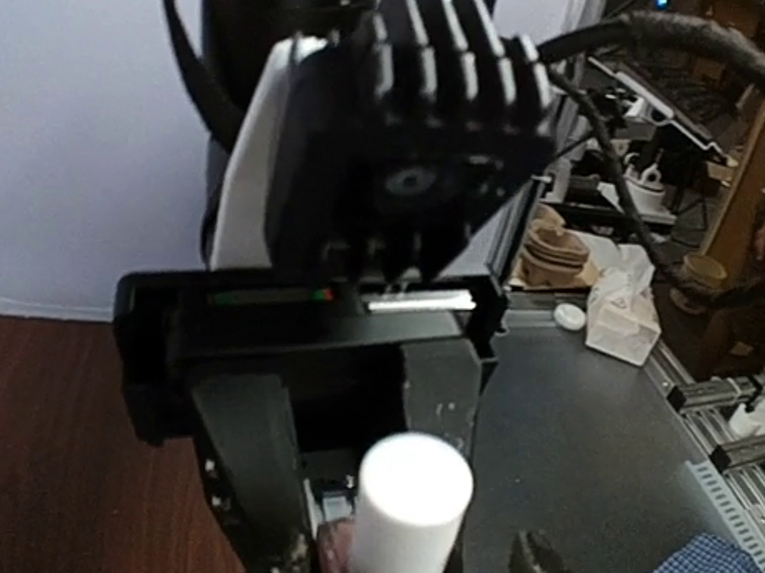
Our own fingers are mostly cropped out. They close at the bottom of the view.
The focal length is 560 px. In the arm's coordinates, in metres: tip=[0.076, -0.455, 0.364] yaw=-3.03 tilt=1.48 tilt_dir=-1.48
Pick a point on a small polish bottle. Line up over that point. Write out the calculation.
Small polish bottle: pixel (384, 557)
Going straight down, the gripper lands at: (411, 557)
Error right in the image ≈ -0.007 m
Error up in the image ≈ -0.011 m
Image right, in the arm's axes = (cos(yaw), sin(yaw)) = (cos(-3.03), sin(-3.03)) = (-0.994, -0.111)
Image up, in the arm's axes = (-sin(yaw), cos(yaw)) = (0.111, -0.994)
Move = error right × image right + error up × image up = -0.007 × (-0.994, -0.111) + (-0.011) × (0.111, -0.994) = (0.006, 0.012) m
Goal = tip + move = (0.076, -0.455) + (0.006, 0.012) = (0.082, -0.443) m
Distance to move = √(0.006² + 0.012²) = 0.013 m
Already lined up (within 0.02 m)? 0.013 < 0.02, so yes
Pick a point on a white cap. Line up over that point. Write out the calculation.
White cap: pixel (414, 498)
Going straight down, the gripper lands at: (411, 557)
Error right in the image ≈ -0.005 m
Error up in the image ≈ -0.008 m, after correcting for the viewing angle (in raw pixels, the point is above the landing spot)
Image right, in the arm's axes = (cos(yaw), sin(yaw)) = (cos(-3.03), sin(-3.03)) = (-0.994, -0.111)
Image up, in the arm's axes = (-sin(yaw), cos(yaw)) = (0.111, -0.994)
Move = error right × image right + error up × image up = -0.005 × (-0.994, -0.111) + (-0.008) × (0.111, -0.994) = (0.004, 0.009) m
Goal = tip + move = (0.076, -0.455) + (0.004, 0.009) = (0.080, -0.446) m
Distance to move = √(0.004² + 0.009²) = 0.010 m
Already lined up (within 0.02 m)? 0.010 < 0.02, so yes
